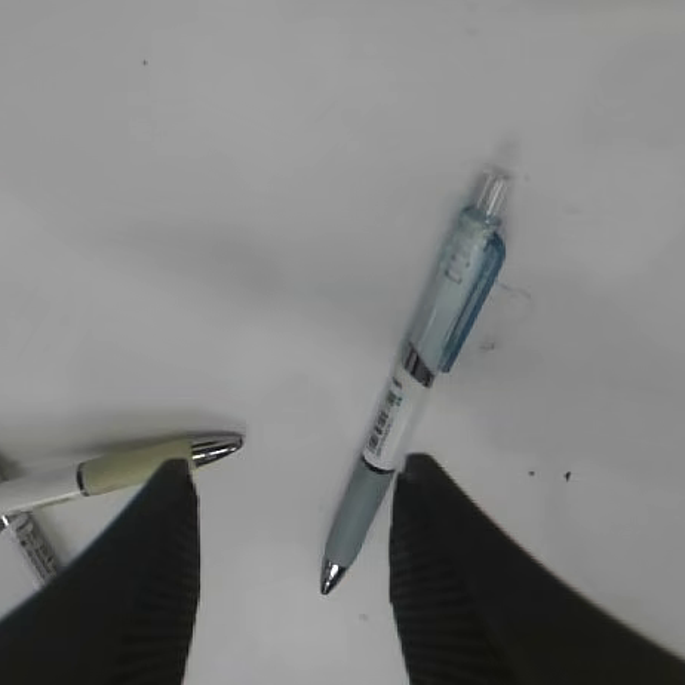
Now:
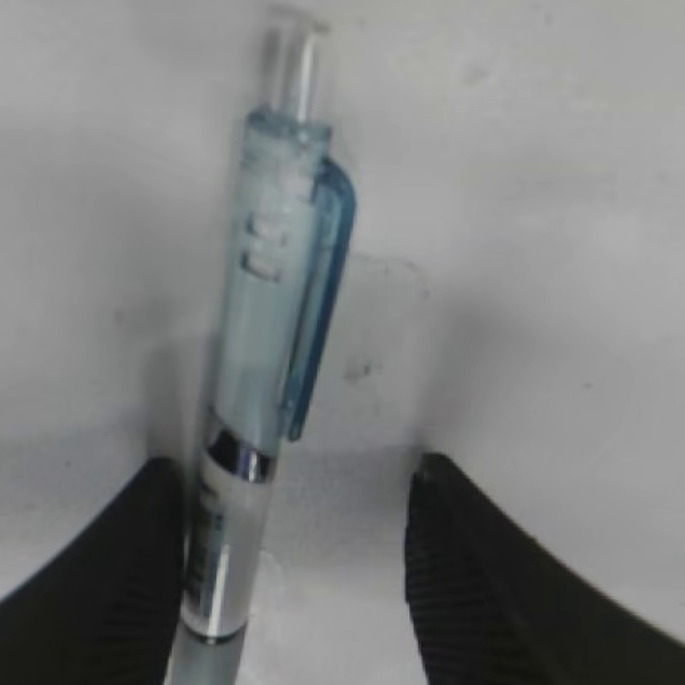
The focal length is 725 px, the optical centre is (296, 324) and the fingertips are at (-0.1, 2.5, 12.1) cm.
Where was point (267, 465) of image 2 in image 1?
[430, 378]
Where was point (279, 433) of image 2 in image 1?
[439, 365]
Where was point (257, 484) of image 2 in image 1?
[423, 386]
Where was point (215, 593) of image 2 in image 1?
[386, 442]
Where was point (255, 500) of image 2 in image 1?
[421, 394]
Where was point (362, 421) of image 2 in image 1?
[482, 370]
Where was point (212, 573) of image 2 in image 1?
[387, 429]
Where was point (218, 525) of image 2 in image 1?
[398, 403]
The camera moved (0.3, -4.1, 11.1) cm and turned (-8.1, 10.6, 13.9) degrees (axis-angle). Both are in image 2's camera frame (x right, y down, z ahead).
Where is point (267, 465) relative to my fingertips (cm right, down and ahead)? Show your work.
In image 1: (430, 378)
Lens distortion: small
With the camera's turn undone = (430, 378) rotated by (8.1, -10.6, -13.9) degrees = (292, 259)
Parallax in y = 259 - 465 = -206 px
Pixels from centre = 259 - 324 = -65 px
Depth = (focal length * move down - pixels from centre * move ahead) / parallax = (725 * (-4.1) - (-65) * 11.1) / (-206) = (-2972.5 - (-721.5)) / (-206) = -2251 / (-206) = 10.9 cm
Right of the camera = (x - centre x) * depth / focal length = (267 - 296) * 10.9 / 725 = -0.4 cm
Down from the camera = (y - centre y) * depth / focal length = (465 - 324) * 10.9 / 725 = 2.1 cm
From the fingertips = (right, down, depth) - fingertips = (-0.4, 2.1, 10.9) - (-0.1, 2.5, 12.1) = (-0.3, -0.4, -1.2) cm
If I closed now, would that point be between the fingertips? yes
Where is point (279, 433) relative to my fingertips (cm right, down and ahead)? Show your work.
In image 1: (439, 365)
Lens distortion: small
With the camera's turn undone = (439, 365) rotated by (8.1, -10.6, -13.9) degrees = (298, 244)
Parallax in y = 244 - 433 = -189 px
Pixels from centre = 244 - 324 = -80 px
Depth = (focal length * move down - pixels from centre * move ahead) / parallax = (725 * (-4.1) - (-80) * 11.1) / (-189) = (-2972.5 - (-888)) / (-189) = -2084.5 / (-189) = 11.0 cm
Right of the camera = (x - centre x) * depth / focal length = (279 - 296) * 11.0 / 725 = -0.3 cm
Down from the camera = (y - centre y) * depth / focal length = (433 - 324) * 11.0 / 725 = 1.7 cm
From the fingertips = (right, down, depth) - fingertips = (-0.3, 1.7, 11.0) - (-0.1, 2.5, 12.1) = (-0.2, -0.8, -1.1) cm
If I closed now, would that point be between the fingertips? maybe
